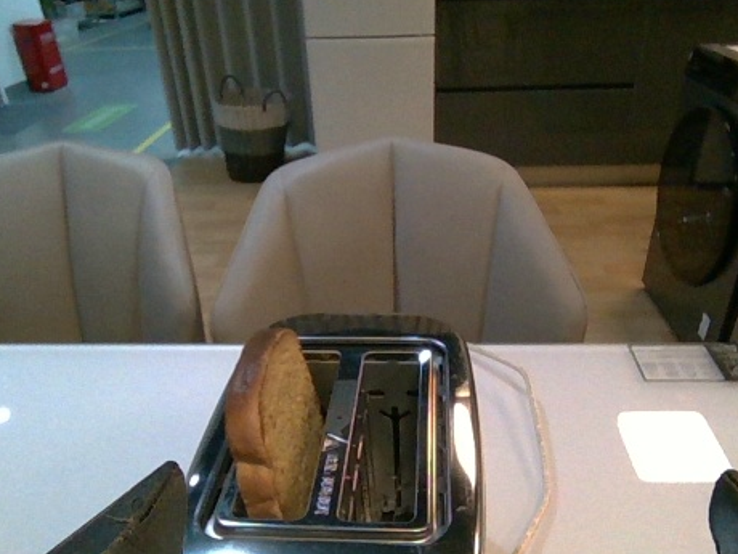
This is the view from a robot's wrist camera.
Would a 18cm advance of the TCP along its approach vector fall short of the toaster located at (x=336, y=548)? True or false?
false
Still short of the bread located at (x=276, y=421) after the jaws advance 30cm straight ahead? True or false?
false
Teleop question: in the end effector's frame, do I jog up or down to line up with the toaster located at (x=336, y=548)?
down
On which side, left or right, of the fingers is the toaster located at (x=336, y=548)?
left
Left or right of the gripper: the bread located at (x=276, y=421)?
left
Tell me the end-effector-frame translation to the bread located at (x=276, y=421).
left 6.9cm, then down 12.6cm, then forward 18.7cm
